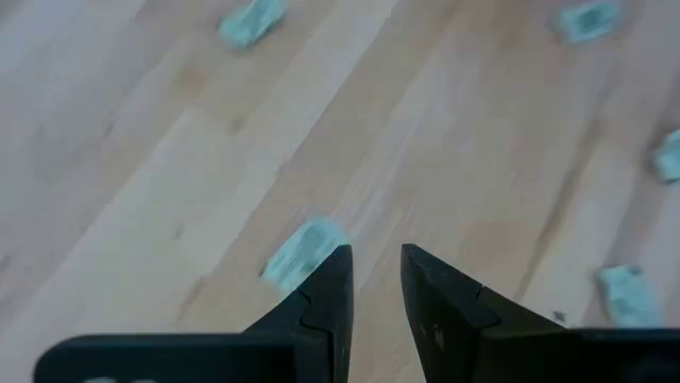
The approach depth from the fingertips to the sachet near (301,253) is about 10.9 cm.
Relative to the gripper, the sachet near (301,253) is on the left.
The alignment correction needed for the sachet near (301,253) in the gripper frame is 3.9 cm left and 6.1 cm down.
